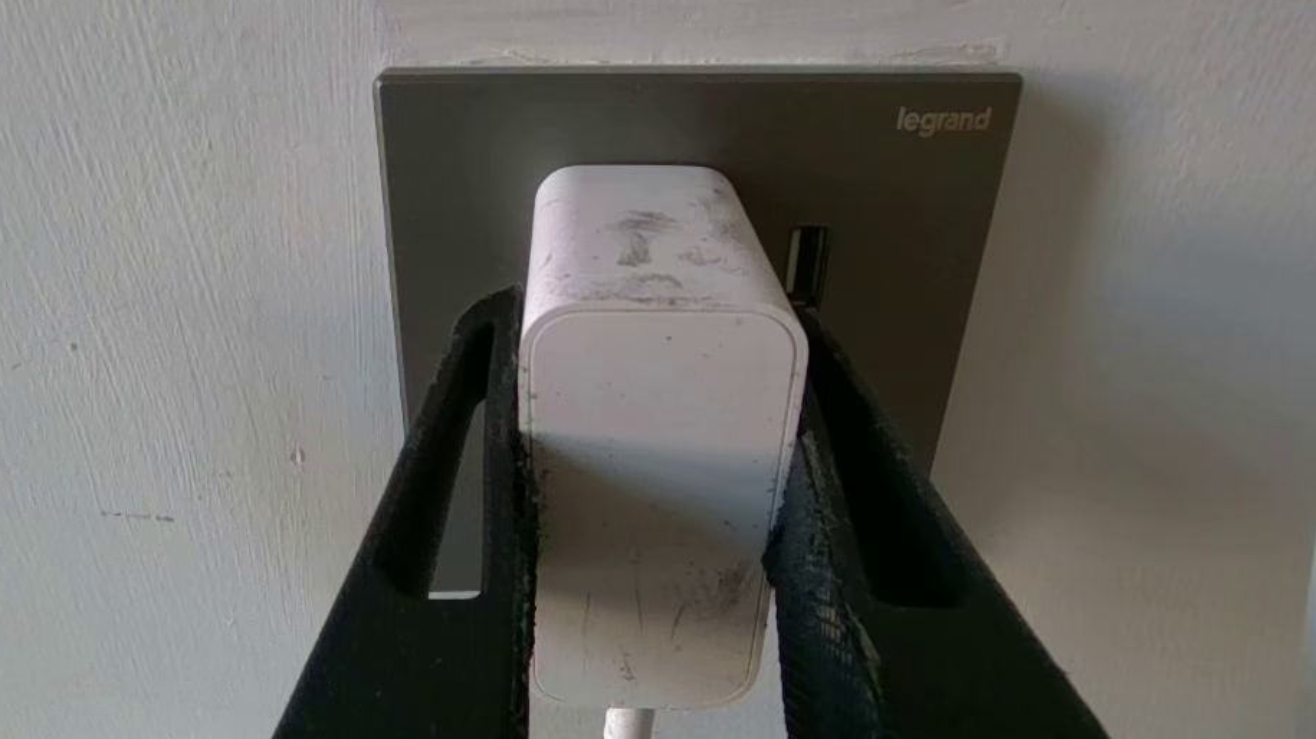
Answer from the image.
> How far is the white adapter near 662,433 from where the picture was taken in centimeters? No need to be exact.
10 centimetres
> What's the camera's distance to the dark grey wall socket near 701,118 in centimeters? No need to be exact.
13 centimetres
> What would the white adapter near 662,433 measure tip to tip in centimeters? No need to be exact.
7 centimetres
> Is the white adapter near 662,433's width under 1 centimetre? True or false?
False
